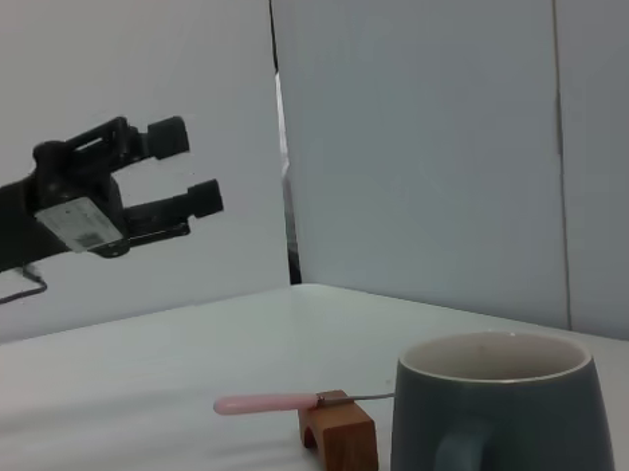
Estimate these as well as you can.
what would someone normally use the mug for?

drinking hot drinks

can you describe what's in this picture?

a dark mug stands on a white table near a pink-handled tool resting on a small wooden block, with a black robot gripper reaching in from the left.

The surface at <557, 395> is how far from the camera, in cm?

Approx. 30.0 centimetres.

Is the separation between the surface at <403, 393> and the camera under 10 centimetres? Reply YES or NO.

NO.

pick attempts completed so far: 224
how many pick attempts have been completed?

224 pick attempts

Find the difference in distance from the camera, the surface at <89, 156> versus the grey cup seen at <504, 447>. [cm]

Approx. 16.0 centimetres.

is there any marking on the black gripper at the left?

yes, a pale label with print

